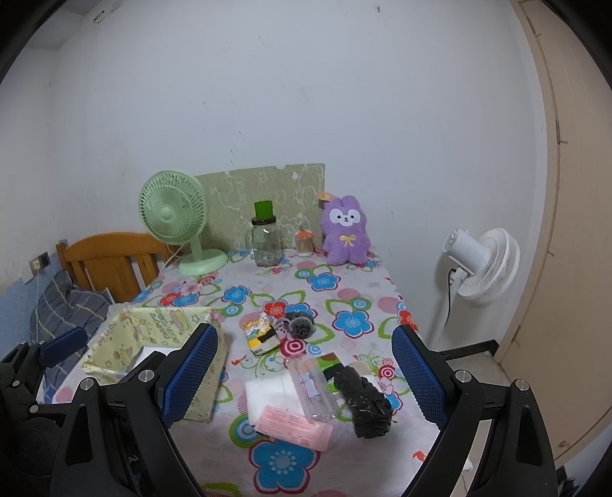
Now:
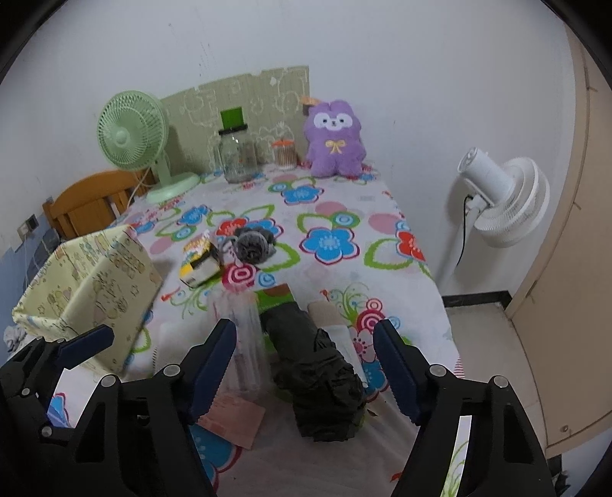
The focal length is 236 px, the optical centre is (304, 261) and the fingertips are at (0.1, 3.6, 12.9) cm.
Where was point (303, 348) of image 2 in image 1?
[357, 386]
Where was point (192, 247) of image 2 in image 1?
[253, 325]
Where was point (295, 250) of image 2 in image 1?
[329, 329]
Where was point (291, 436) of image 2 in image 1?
[351, 439]
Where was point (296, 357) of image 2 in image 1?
[356, 391]
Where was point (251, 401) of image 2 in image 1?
[324, 422]
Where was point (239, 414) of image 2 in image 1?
[318, 430]
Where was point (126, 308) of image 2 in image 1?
[214, 371]
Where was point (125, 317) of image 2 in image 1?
[214, 377]
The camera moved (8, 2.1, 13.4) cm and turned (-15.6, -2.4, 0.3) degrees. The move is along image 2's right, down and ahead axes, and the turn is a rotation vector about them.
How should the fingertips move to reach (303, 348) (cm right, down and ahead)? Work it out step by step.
Same point in image 1: (357, 386)
Lens distortion: too large to triangulate
Estimated depth ≈ 15.2 cm
Right of the camera ≈ 0.0 cm
Down from the camera ≈ 5.9 cm
From the fingertips = (right, down, depth) - fingertips = (0.0, 5.9, 15.2) - (0.1, 3.6, 12.9) = (-0.1, 2.3, 2.3) cm
Between the fingers? no
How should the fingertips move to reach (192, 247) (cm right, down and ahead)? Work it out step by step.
Same point in image 1: (253, 325)
Lens distortion: too large to triangulate
Estimated depth ≈ 29.6 cm
Right of the camera ≈ -15.3 cm
Down from the camera ≈ -2.0 cm
From the fingertips = (right, down, depth) - fingertips = (-15.3, -2.0, 29.6) - (0.1, 3.6, 12.9) = (-15.4, -5.6, 16.7) cm
Between the fingers? no
